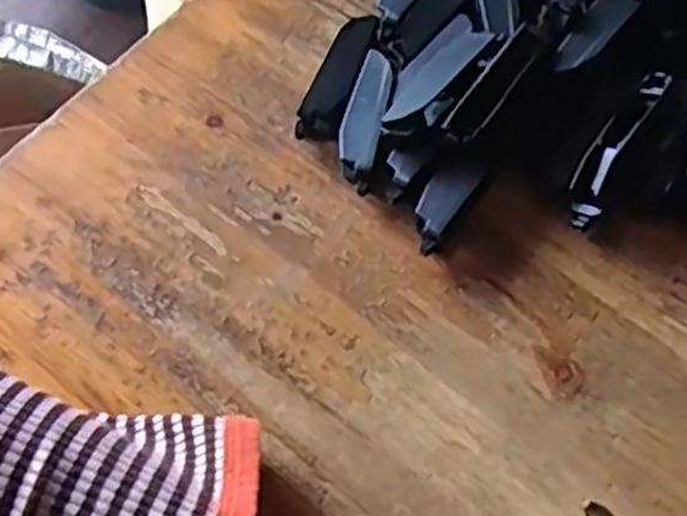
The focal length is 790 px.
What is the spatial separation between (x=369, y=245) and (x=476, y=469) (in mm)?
103

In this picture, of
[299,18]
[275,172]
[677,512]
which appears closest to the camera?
[677,512]

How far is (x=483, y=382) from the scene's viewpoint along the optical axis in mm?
325

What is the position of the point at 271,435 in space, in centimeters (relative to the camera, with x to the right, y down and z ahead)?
(-2.8, 6.9, 31.2)

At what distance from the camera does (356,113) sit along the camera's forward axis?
0.360m

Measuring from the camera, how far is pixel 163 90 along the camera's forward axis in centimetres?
38.8

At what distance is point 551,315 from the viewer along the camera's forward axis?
33.6 cm

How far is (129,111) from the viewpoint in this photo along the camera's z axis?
0.384 m

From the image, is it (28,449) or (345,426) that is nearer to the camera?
(28,449)

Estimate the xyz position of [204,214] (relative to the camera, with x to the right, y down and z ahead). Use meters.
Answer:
(-0.063, -0.020, 0.358)

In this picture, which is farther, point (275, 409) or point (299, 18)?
point (299, 18)

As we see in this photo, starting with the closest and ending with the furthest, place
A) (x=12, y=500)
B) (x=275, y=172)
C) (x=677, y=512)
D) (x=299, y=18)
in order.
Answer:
(x=12, y=500) → (x=677, y=512) → (x=275, y=172) → (x=299, y=18)

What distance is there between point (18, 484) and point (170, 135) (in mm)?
182

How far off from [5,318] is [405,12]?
0.235 metres

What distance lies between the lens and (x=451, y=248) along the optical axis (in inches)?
13.73

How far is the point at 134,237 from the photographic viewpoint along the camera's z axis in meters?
0.353

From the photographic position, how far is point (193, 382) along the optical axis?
1.060 feet

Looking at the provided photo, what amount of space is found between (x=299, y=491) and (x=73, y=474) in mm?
89

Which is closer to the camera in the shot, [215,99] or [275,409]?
[275,409]

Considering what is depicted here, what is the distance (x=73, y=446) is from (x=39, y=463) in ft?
0.039

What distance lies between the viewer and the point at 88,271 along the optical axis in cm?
34.5

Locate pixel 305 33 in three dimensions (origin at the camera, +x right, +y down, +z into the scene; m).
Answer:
(-0.019, -0.116, 0.403)

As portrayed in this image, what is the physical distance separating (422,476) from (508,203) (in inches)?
4.88
